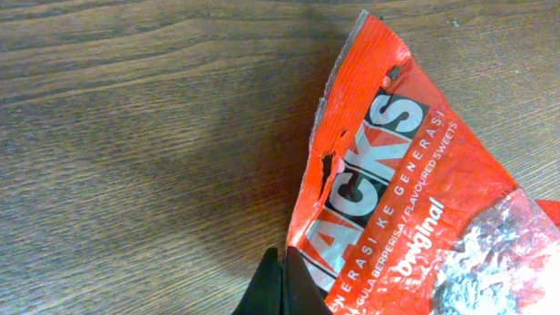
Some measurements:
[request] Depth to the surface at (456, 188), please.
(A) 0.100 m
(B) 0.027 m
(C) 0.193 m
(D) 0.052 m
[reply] A
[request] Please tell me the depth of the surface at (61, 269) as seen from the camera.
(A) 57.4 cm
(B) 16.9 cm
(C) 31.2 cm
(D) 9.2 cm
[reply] D
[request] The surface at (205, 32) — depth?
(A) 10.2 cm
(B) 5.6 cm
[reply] A
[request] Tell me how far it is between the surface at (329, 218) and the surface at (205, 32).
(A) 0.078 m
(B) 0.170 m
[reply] A
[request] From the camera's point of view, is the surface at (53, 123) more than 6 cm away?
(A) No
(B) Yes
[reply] B
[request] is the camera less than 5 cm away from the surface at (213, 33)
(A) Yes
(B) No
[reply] B
